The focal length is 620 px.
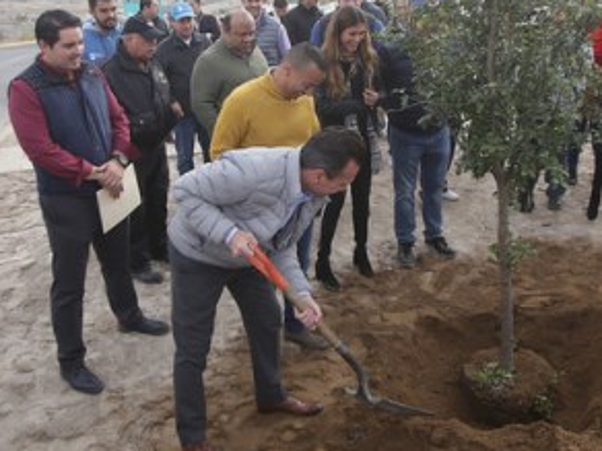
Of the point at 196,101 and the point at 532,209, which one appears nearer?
the point at 196,101

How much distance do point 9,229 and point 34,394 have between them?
2.90 metres

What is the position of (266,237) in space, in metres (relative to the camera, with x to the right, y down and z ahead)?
(-0.16, 0.05, 2.94)

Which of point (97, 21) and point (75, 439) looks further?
point (97, 21)

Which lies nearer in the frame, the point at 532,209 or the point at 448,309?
the point at 448,309

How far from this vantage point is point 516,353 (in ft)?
14.0

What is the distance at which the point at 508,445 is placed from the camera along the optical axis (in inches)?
126

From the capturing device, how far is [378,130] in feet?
27.7

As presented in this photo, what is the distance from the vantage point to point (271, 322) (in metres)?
3.53

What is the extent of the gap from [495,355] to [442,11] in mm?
2297

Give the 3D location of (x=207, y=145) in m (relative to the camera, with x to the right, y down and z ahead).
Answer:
(-0.88, -0.77, 5.82)

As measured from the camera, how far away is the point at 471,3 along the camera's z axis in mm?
3218

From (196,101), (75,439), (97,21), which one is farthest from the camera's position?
(97,21)

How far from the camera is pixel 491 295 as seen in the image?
4.90 meters

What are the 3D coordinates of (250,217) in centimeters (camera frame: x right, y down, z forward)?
(-23, -5, 294)

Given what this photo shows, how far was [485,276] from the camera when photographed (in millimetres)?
5209

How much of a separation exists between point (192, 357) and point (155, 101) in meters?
2.39

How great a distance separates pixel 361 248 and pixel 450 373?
1.31 meters

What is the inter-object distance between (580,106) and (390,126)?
182 cm

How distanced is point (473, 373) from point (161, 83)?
10.3 feet

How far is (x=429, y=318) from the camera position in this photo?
183 inches

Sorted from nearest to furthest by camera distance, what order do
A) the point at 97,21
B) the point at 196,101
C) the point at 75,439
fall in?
the point at 75,439 < the point at 196,101 < the point at 97,21

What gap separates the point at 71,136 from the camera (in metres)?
3.61
